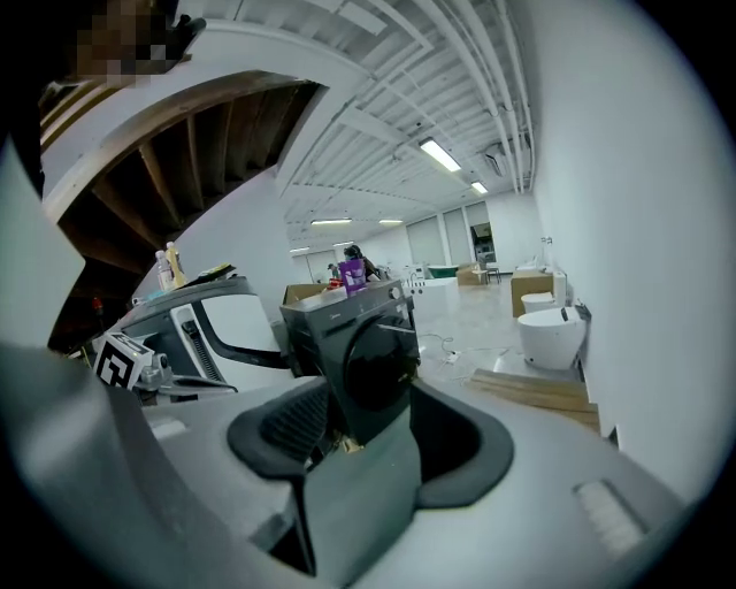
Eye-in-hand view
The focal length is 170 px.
- depth of the point at [411, 215] relative to the washing machine at pixel [359, 361], how much more
Give it in metres. Number only.
= 4.49
- Could you estimate how far the point at [351, 161] is from the camera? Give it in metres. Number only.
= 2.26
- Depth reading at the point at [510, 330]? Give it in metres. Number only.
= 1.95
- Now determine: the point at [452, 365] or the point at [446, 228], which is farther from the camera?
= point at [446, 228]
- Checking: how far is the point at [299, 289] from my camera right now? Give it in metres. Number only.
= 1.58
- How far apart are the point at [452, 365] and the point at [351, 161] in real space, point to point? Give it in metres. Number only.
= 3.08
- Please tell me the depth of the point at [282, 155] as seen from the camera. Give it in metres. Number only.
= 1.53
- Quick check: how far is the washing machine at pixel [359, 361] from the point at [299, 289]? Give it in metres. Number only.
= 1.08
